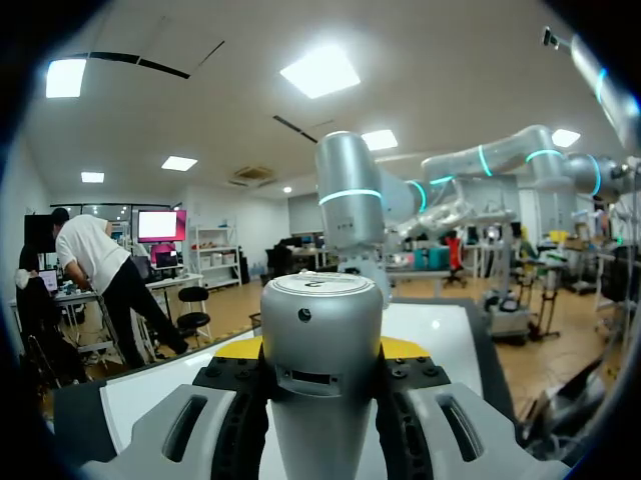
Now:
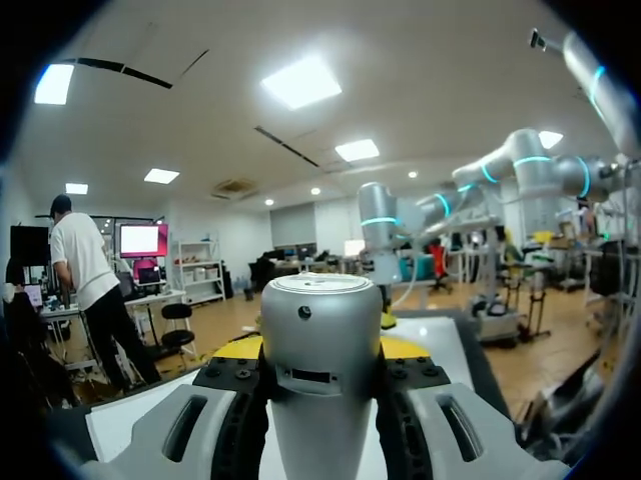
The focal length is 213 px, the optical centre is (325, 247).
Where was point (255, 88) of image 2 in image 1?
[272, 79]
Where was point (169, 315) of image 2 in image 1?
[186, 298]
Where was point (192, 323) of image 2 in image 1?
[208, 306]
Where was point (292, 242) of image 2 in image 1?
[310, 230]
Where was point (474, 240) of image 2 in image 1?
[490, 235]
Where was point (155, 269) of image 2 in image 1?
[172, 254]
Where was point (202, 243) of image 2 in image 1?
[219, 229]
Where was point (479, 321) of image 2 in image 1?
[490, 316]
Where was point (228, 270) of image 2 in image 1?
[245, 256]
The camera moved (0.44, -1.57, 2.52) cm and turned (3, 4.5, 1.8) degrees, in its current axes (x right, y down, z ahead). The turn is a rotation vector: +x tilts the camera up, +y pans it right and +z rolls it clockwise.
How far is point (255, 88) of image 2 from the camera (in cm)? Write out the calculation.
In image 1: (272, 79)
Lens distortion: too large to triangulate
Depth by eye ≈ 157.2 cm
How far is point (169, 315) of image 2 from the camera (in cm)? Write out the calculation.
In image 1: (186, 298)
Lens distortion: too large to triangulate
Depth by eye ≈ 145.5 cm
